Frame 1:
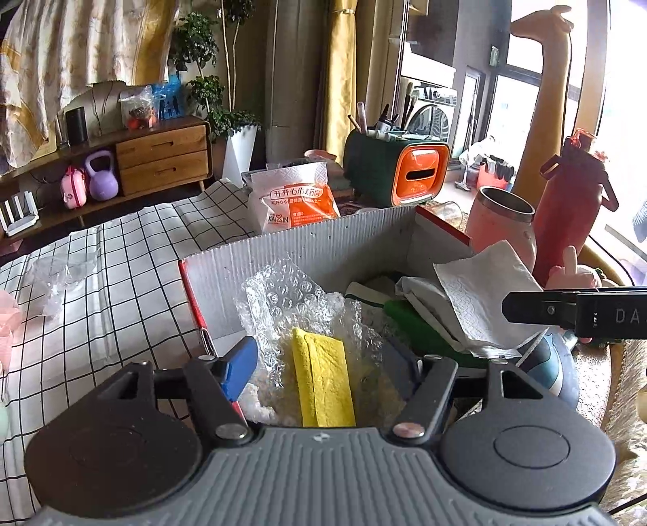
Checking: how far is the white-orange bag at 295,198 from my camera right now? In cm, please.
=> I'd say 41.0 cm.
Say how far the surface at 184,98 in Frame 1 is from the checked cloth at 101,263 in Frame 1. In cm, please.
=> It's about 151.2 cm.
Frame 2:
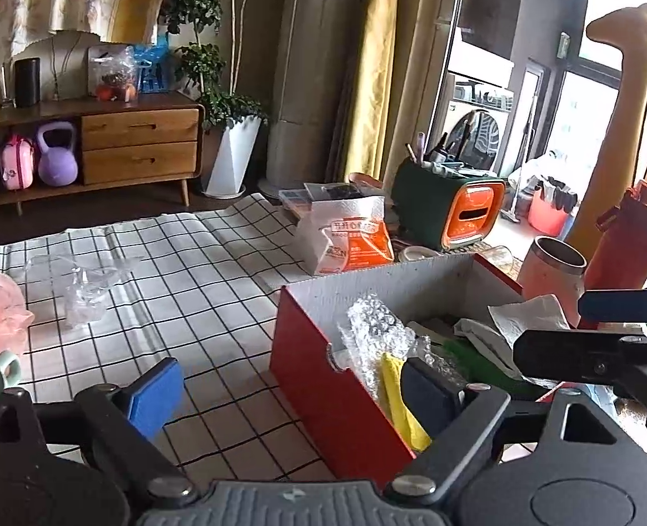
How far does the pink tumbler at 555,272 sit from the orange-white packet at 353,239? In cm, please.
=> 27.6 cm
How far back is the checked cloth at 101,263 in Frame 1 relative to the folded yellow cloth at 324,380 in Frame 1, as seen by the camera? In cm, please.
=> Estimated 17.9 cm.
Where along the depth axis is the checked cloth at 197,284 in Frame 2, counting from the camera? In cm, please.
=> The depth is 51.4 cm.
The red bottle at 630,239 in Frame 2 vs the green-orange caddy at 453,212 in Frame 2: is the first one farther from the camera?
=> No.
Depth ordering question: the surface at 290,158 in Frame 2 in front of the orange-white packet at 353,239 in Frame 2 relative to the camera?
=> No.
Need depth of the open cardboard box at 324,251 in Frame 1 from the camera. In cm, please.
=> The camera is 30.5 cm from the open cardboard box at 324,251 in Frame 1.
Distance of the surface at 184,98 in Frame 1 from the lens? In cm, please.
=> 142.9 cm or so.
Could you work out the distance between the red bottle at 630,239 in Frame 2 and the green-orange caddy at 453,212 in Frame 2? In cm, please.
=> Around 29.5 cm.
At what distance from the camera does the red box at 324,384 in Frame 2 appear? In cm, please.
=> About 31.8 cm.
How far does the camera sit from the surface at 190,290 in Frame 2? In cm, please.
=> The depth is 50.0 cm.
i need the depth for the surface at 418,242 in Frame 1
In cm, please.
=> Close to 35.0 cm.
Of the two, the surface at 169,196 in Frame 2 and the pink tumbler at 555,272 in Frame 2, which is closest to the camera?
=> It looks like the pink tumbler at 555,272 in Frame 2 is nearer.
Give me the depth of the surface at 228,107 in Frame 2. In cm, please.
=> The surface at 228,107 in Frame 2 sits about 163.5 cm away.
